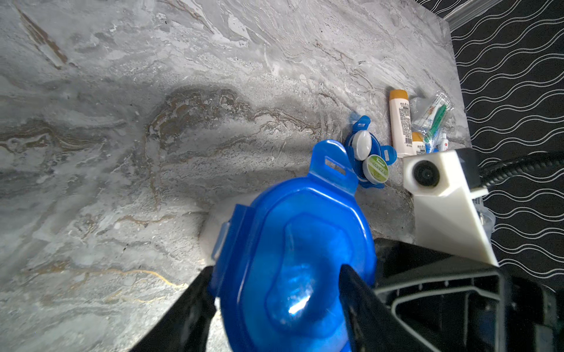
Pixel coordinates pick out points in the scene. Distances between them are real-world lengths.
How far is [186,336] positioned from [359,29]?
1.408 ft

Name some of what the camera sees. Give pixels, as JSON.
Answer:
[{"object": "blue lid", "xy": [293, 259]}]

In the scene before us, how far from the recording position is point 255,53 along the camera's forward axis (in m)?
0.244

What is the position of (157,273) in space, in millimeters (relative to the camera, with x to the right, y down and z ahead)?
(-107, 89, 175)

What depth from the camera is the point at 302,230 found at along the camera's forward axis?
0.091m

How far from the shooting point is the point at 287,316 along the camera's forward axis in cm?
8.5

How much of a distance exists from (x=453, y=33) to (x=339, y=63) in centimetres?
52.9

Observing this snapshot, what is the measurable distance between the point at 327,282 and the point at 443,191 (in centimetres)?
11.4

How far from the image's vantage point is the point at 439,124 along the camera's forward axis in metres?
0.365

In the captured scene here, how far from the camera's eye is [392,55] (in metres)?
0.378

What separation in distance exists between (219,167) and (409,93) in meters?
0.394

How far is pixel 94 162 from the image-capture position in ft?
0.540

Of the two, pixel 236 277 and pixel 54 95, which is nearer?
pixel 236 277

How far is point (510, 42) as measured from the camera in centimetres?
50.7

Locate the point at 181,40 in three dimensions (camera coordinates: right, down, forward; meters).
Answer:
(-0.101, -0.125, 0.207)

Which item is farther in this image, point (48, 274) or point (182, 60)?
point (182, 60)

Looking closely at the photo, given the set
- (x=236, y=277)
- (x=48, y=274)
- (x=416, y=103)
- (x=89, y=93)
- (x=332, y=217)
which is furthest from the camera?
(x=416, y=103)

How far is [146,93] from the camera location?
0.614 feet
